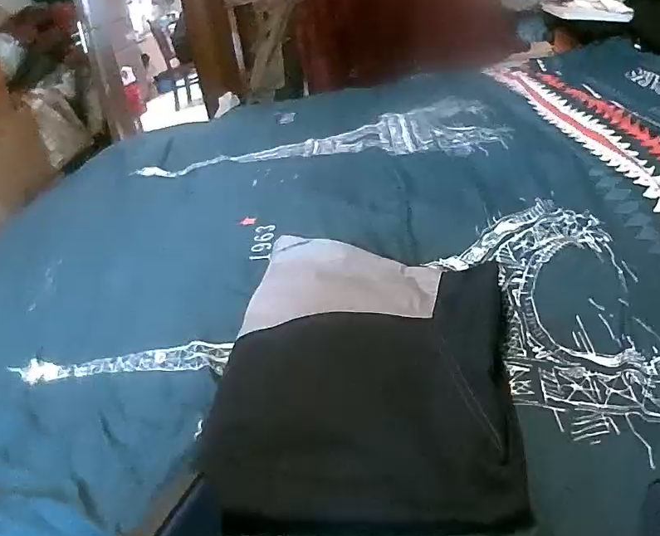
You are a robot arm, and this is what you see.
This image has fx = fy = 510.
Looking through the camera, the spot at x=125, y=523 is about 374 millimeters away.
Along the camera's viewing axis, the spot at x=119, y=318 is 626 millimeters out.
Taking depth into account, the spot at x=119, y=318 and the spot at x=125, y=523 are 307 millimeters apart.
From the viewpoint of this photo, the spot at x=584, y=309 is 434 millimeters away.
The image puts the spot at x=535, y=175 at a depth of 665 millimeters.
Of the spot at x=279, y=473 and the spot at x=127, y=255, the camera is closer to the spot at x=279, y=473.
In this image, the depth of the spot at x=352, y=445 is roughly 363 millimeters.
